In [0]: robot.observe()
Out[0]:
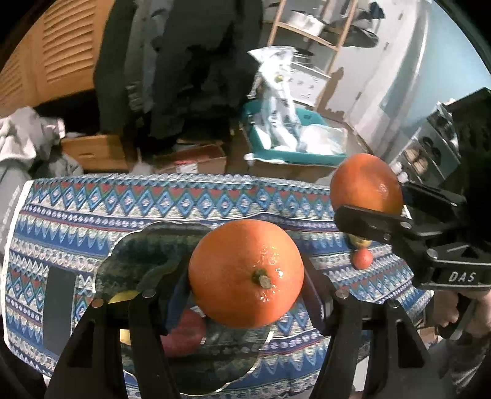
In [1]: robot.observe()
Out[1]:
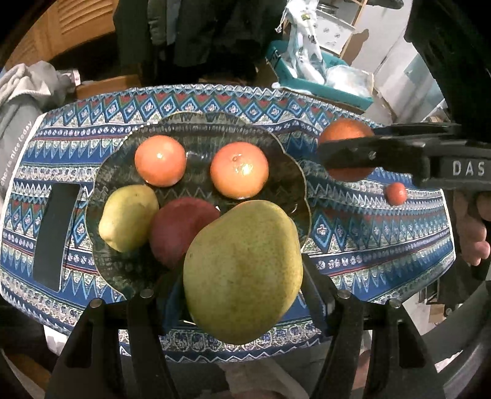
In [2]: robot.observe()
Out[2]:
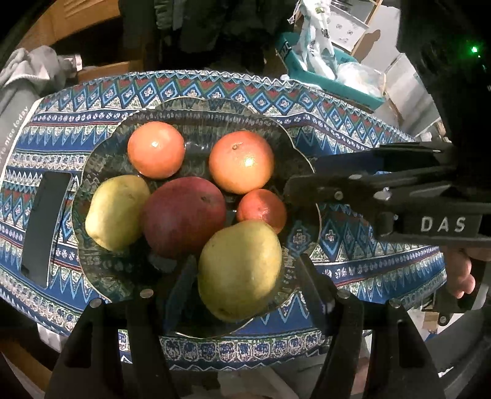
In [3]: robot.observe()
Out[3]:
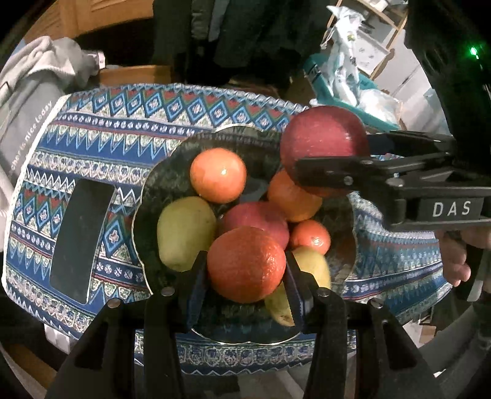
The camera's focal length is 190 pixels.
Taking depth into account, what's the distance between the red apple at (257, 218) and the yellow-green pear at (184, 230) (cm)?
6.6 cm.
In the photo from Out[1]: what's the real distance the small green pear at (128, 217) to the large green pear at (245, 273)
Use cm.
13.5 cm.
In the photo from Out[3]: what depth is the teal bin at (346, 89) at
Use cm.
43.3 cm.
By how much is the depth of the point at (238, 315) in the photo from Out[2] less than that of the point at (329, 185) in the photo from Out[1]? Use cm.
13.8 cm.
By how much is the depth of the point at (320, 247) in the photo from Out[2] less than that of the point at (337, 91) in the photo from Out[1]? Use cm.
23.6 cm.
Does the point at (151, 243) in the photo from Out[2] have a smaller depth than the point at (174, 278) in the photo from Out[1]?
No.
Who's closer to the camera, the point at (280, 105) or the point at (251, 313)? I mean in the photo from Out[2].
The point at (251, 313).
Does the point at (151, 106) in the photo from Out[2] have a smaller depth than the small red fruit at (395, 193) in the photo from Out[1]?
Yes.
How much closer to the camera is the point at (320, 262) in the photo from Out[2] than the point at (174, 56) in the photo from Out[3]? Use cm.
28.3 cm.
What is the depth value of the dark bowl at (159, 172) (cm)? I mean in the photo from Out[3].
18.9 cm.
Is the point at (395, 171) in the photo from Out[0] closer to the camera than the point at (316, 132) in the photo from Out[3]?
No.
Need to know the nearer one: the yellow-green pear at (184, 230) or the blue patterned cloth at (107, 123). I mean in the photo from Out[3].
The yellow-green pear.
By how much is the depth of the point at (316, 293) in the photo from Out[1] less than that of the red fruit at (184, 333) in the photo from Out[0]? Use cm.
9.6 cm.
